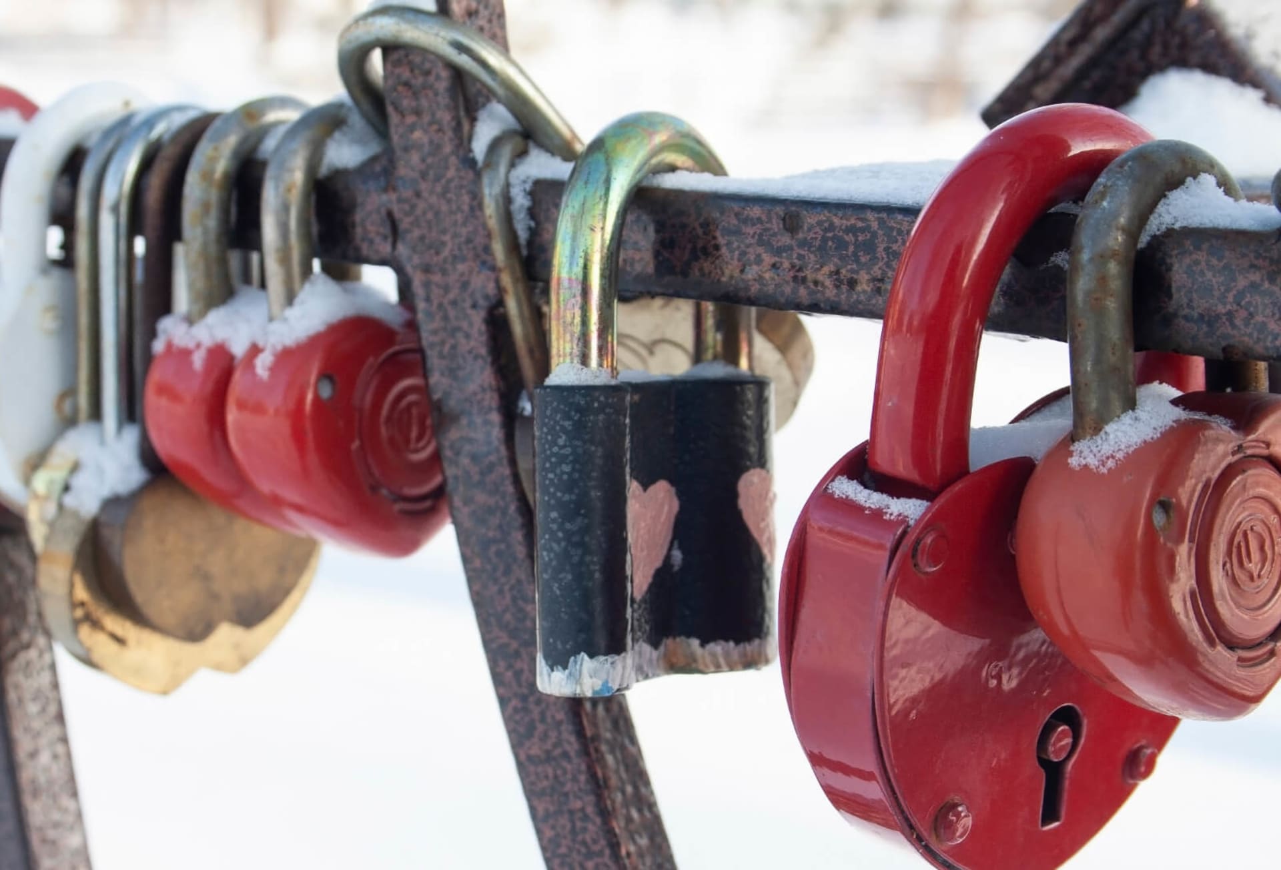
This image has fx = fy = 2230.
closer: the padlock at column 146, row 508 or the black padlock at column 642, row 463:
black padlock
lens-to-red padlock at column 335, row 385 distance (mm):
417
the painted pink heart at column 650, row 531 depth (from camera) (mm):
366
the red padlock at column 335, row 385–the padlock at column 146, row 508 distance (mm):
65
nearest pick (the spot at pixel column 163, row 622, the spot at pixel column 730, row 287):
spot at pixel column 730, row 287
